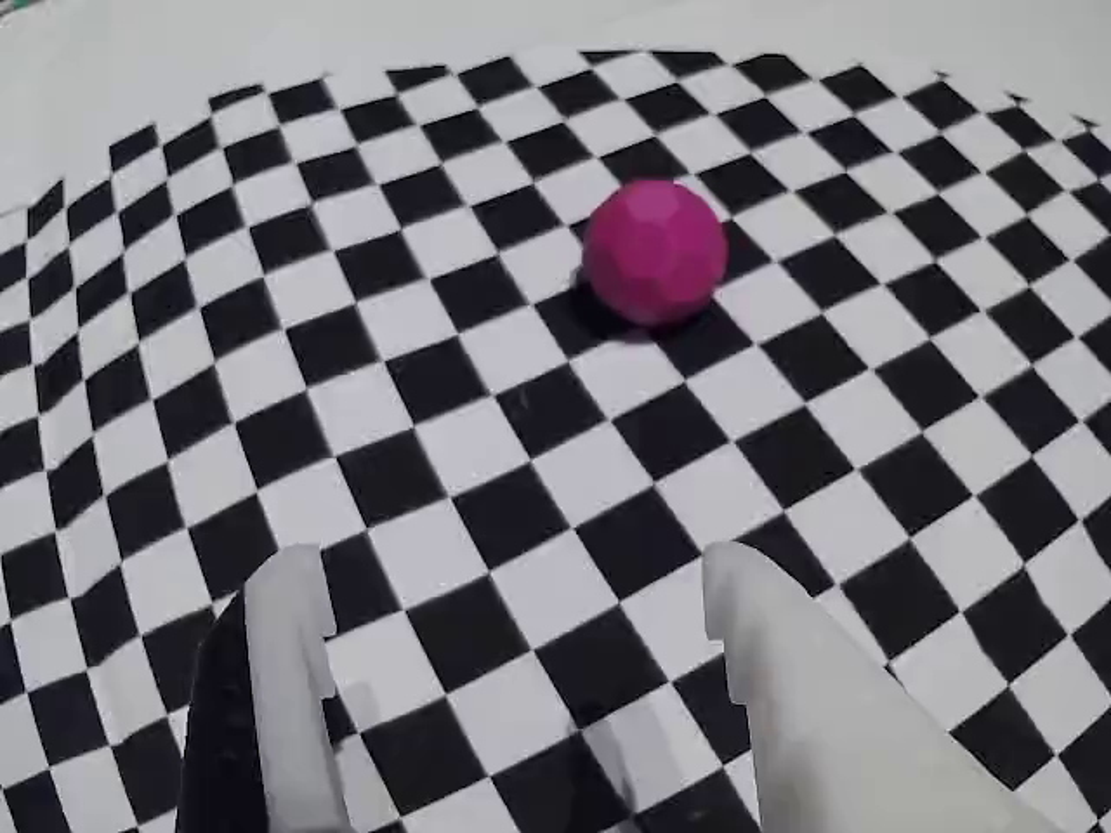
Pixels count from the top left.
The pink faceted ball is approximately 3 centimeters in width.
